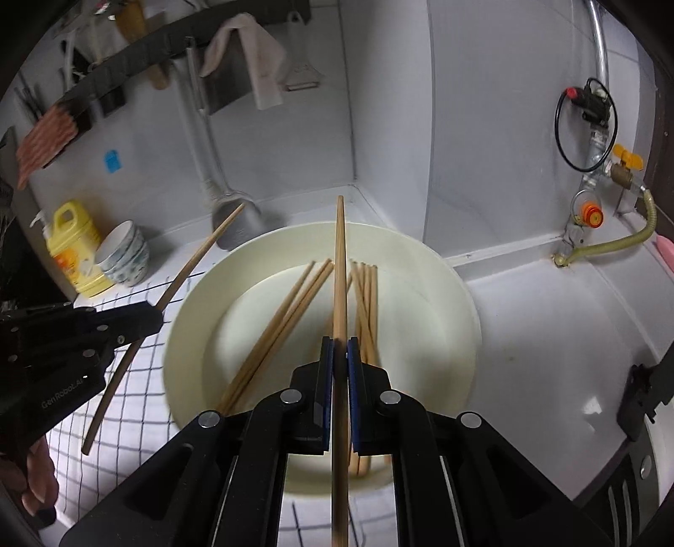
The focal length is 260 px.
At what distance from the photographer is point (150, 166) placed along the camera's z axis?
1.142 feet

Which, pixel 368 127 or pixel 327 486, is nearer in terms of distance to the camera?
pixel 327 486

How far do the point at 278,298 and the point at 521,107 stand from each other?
14.22 inches

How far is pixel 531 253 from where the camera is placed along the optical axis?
32.2 centimetres

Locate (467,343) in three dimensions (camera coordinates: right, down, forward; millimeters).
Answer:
(109, 48, 196)

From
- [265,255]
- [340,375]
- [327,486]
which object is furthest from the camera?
[265,255]

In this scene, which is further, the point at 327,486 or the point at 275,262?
the point at 275,262

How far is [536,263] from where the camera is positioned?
1.103 ft

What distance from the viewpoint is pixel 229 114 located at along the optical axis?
33.5 cm

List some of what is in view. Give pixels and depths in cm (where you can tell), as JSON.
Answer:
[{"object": "rag", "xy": [257, 63]}, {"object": "white counter", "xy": [539, 320], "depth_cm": 26.7}, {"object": "yellow hose", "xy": [607, 248]}]

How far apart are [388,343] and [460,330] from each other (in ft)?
0.238

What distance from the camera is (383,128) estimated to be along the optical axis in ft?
0.942

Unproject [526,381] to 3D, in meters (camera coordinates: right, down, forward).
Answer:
(0.209, 0.104, 0.218)

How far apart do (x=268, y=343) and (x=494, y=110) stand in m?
0.335

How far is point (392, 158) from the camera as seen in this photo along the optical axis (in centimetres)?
29.2

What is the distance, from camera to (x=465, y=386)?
0.166 meters

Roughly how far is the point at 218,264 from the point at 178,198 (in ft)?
0.863

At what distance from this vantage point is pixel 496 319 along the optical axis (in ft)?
0.919
